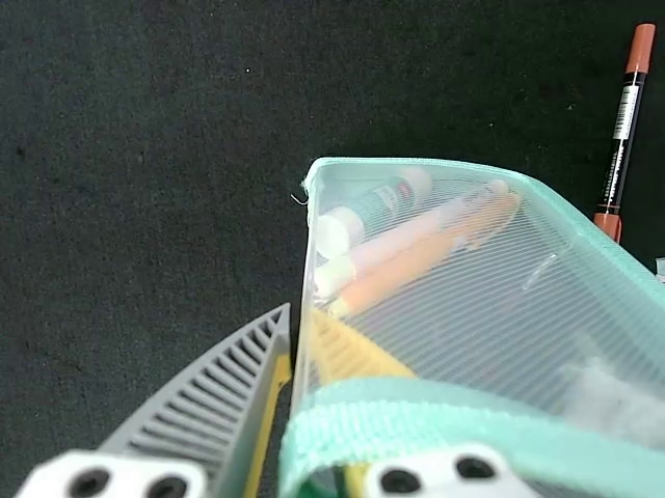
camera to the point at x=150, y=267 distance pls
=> 25.7 cm
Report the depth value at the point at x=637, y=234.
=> 24.5 cm
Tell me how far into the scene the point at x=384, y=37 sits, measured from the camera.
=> 22.8 cm
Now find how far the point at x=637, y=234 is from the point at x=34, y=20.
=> 32.2 cm
